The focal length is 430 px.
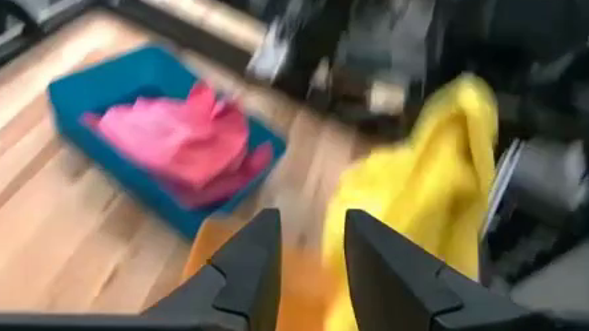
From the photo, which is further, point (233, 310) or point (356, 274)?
point (356, 274)

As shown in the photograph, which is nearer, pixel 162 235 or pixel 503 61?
pixel 503 61

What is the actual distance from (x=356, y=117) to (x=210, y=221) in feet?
1.297

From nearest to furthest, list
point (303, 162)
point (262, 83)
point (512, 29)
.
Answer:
point (512, 29), point (303, 162), point (262, 83)

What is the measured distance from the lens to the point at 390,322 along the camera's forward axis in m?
0.078

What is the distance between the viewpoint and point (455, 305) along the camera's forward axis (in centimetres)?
6.3

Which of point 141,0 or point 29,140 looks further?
point 141,0

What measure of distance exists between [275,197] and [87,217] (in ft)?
0.781

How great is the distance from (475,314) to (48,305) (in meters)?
0.441

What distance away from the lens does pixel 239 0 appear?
2.702 m

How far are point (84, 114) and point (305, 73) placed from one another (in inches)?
13.89

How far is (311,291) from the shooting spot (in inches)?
20.10

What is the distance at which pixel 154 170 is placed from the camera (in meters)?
0.487

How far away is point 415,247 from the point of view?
8.3 centimetres

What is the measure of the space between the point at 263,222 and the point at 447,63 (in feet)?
0.731

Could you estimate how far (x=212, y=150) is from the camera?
0.520m

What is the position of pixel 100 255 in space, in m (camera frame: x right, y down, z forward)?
(-0.205, 0.096, 0.448)

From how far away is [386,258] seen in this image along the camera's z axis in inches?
3.08

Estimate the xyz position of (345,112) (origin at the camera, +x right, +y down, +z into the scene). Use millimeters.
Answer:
(88, -93, 756)

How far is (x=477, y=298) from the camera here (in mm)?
65

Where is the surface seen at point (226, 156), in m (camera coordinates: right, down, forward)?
(-0.084, -0.012, 0.533)

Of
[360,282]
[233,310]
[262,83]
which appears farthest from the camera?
[262,83]

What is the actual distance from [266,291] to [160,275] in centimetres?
42.2
